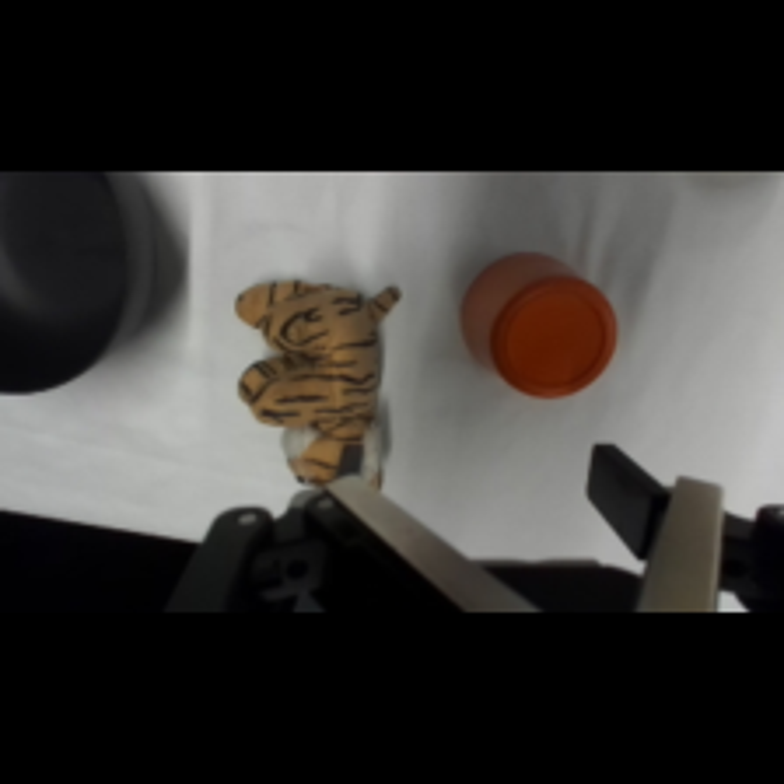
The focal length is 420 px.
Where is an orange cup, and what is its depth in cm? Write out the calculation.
Pixel: (530, 320)
Edge pixels: (501, 374), (576, 277)
Size in pixels = sqrt((576 - 501)**2 + (374 - 277)**2) = 123 px
Actual size ~ 5.3 cm
Depth = focal length * actual size / size in pixels = 420 * 5.3 / 123 = 18.1 cm
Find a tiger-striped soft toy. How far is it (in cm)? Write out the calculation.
Pixel: (323, 386)
Edge pixels: (244, 378), (377, 388)
Size in pixels = sqrt((377 - 244)**2 + (388 - 378)**2) = 133 px
Actual size ~ 8.0 cm
Depth = focal length * actual size / size in pixels = 420 * 8.0 / 133 = 25.3 cm
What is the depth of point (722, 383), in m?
0.272
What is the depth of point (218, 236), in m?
0.275
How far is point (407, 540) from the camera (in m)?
0.088
